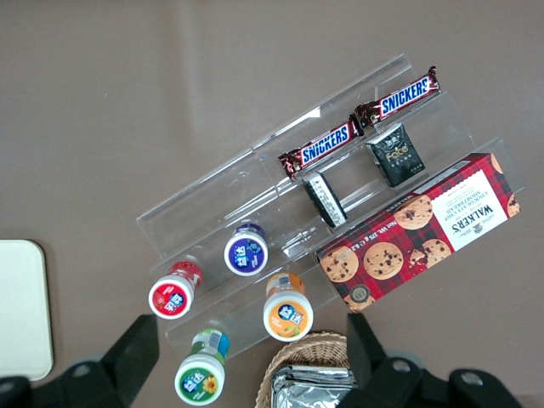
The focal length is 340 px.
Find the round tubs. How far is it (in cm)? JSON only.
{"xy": [246, 253], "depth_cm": 40.1}
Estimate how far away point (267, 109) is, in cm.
56.6
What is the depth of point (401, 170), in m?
0.456
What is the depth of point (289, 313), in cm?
37.1
